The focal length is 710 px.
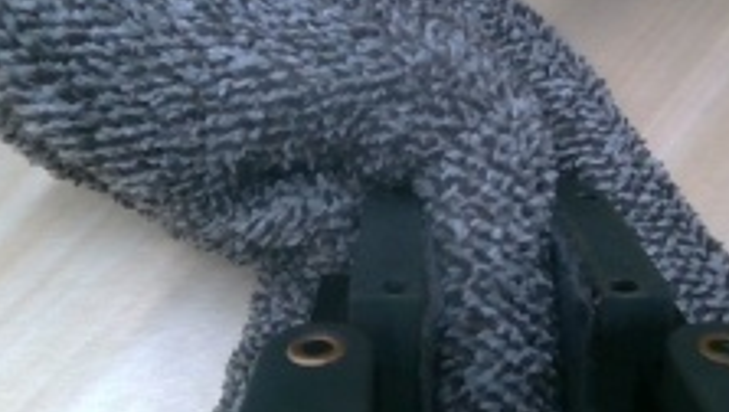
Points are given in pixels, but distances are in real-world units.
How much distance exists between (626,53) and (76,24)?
10.9 cm

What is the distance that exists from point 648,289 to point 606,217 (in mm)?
16

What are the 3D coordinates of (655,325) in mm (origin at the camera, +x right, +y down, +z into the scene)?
(29, 12, 68)

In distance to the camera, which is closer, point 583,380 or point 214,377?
point 583,380

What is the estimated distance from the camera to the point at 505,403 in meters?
0.076

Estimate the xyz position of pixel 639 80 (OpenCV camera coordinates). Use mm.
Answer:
(57, -26, 142)

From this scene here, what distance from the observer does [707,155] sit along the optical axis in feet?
0.448

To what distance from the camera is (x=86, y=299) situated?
0.125 metres

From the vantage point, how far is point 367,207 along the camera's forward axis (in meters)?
0.084

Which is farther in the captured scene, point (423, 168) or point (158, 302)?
point (158, 302)

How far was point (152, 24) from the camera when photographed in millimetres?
76

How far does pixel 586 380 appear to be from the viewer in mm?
71

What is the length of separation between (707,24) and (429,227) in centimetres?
10.1

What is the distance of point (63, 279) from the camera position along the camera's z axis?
127 mm

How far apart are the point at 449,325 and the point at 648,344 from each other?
0.071ft

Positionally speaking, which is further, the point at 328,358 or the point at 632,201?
the point at 632,201

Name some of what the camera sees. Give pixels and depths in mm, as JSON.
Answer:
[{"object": "grey knitted cloth", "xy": [259, 80], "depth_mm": 77}]

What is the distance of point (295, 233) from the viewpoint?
0.087 meters
